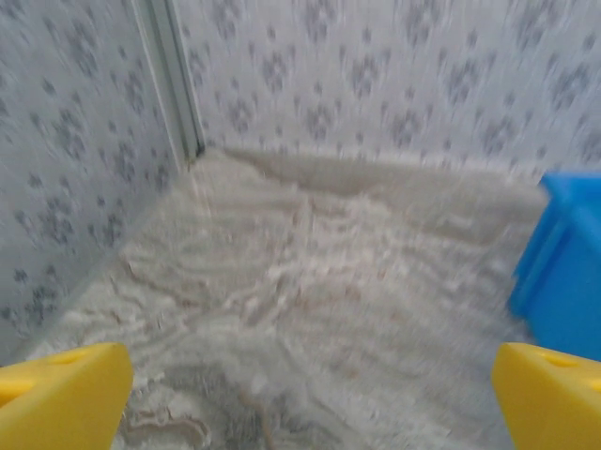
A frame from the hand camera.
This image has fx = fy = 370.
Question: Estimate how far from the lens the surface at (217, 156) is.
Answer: about 513mm

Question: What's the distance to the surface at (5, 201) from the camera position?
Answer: about 307mm

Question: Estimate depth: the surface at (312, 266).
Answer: about 345mm

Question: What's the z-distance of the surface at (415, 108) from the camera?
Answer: about 465mm

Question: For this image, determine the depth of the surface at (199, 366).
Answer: about 270mm

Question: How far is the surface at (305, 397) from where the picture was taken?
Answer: about 251mm

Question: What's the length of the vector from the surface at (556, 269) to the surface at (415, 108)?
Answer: about 284mm

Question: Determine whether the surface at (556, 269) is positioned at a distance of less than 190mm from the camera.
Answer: nope

